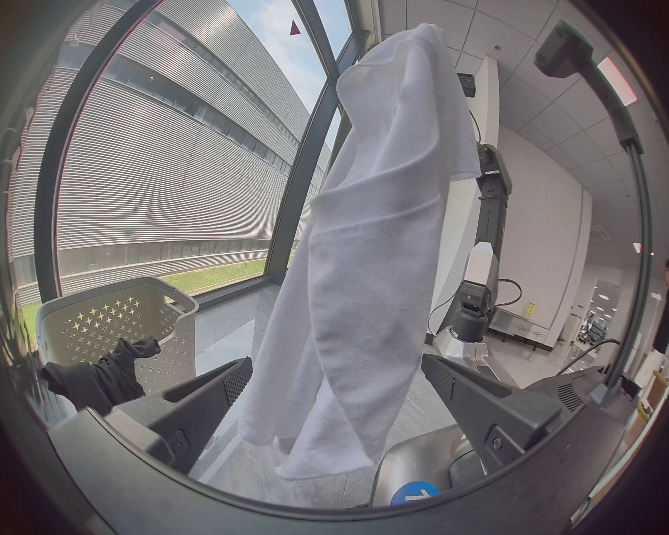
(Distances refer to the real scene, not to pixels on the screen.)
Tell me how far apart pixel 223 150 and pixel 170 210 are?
39.3 centimetres

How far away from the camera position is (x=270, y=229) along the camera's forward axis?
4.737ft

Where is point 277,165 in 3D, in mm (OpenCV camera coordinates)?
(-418, -747, 1212)

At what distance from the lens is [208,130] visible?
593 millimetres

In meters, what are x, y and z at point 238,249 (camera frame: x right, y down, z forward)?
(-0.641, -0.117, 1.137)

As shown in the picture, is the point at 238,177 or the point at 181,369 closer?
the point at 181,369

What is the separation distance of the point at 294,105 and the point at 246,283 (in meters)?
1.408

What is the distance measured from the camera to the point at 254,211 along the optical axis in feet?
3.824

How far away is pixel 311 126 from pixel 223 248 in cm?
124.7

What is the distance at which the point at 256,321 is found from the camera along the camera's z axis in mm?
976

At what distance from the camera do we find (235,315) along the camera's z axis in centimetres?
94.6

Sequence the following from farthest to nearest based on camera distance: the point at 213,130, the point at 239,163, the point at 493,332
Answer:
the point at 493,332
the point at 239,163
the point at 213,130

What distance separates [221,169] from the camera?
765mm

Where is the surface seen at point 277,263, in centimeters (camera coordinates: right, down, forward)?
(-49.2, -2.3, 154.9)

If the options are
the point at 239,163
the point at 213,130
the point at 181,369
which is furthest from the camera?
the point at 239,163

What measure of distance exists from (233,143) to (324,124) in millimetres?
936

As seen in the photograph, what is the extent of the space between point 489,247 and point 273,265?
4.948ft

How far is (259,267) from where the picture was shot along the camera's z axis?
1468 mm

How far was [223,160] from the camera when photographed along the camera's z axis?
0.751 meters

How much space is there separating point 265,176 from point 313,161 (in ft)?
1.537

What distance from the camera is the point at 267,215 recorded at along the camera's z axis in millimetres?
1340

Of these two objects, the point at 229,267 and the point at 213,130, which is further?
the point at 229,267

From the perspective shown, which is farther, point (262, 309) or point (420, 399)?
point (262, 309)
